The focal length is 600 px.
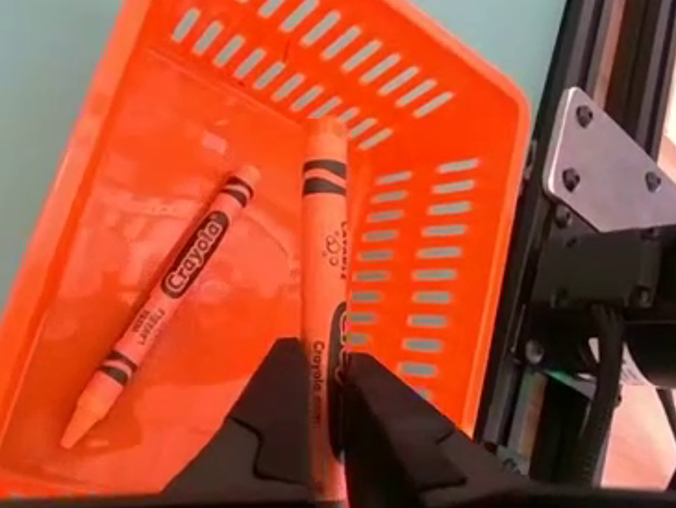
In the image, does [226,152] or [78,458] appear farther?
[226,152]

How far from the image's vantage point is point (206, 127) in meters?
0.177

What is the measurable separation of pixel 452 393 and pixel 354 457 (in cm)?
7.1

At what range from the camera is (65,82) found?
15.2 centimetres

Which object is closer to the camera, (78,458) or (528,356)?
(78,458)

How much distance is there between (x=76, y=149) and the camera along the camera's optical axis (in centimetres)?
10.2

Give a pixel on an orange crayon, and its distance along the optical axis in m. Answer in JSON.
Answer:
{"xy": [323, 256], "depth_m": 0.100}

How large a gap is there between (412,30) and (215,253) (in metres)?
0.080

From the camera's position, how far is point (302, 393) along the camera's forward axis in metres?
0.083

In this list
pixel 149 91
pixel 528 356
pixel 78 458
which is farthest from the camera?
pixel 528 356

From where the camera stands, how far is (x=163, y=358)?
0.537 feet

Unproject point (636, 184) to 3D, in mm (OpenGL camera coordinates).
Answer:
(126, 29, -272)

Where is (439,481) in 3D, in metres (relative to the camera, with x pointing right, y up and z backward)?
(0.011, -0.024, -0.065)

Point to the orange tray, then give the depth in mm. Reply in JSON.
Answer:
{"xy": [458, 164], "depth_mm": 182}

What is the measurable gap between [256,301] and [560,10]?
0.198 metres

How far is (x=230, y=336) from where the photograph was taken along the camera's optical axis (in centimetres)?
17.7

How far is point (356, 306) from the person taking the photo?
19.4 centimetres

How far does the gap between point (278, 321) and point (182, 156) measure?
2.29 inches

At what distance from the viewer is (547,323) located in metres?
0.220
